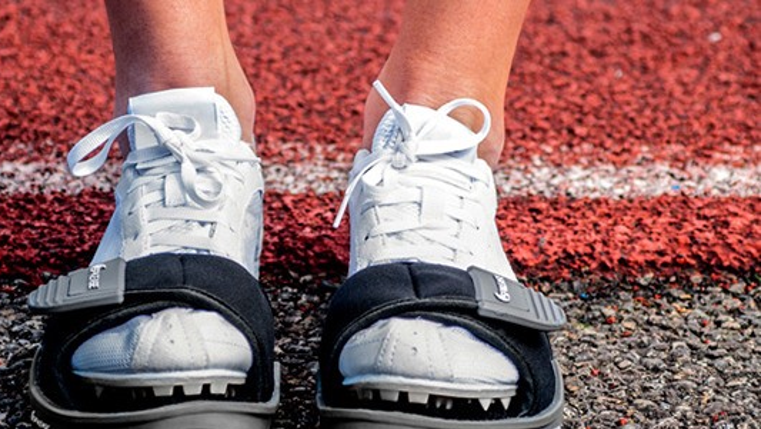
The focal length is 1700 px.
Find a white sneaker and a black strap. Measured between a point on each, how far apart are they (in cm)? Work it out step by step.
White sneaker: pixel (436, 229), depth ~ 92.0 cm
Black strap: pixel (150, 295), depth ~ 86.2 cm
Gap across the image ~ 15.3 cm
Depth gap = 92.0 - 86.2 = 5.8 cm
Straight-line distance = sqrt(gap across the image**2 + depth gap**2) = sqrt(15.3**2 + 5.8**2) = 16.4 cm
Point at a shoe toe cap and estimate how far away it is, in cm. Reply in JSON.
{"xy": [166, 345], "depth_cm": 84.0}
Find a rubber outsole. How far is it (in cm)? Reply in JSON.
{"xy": [152, 419], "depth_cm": 83.2}
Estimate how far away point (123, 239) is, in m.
0.919
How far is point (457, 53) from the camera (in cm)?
96.5
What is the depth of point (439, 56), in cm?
96.6
